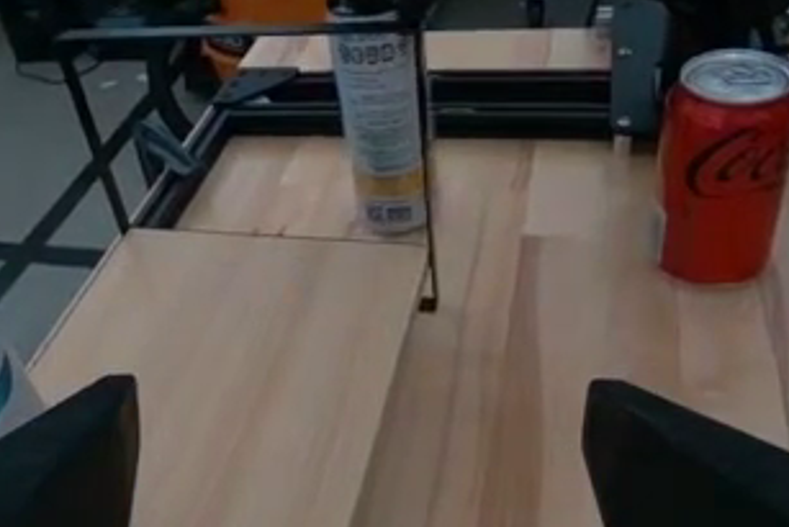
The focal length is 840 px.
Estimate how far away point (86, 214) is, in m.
2.269
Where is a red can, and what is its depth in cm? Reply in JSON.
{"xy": [733, 114], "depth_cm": 40.6}
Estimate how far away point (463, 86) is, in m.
0.677
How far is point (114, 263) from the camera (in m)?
0.519
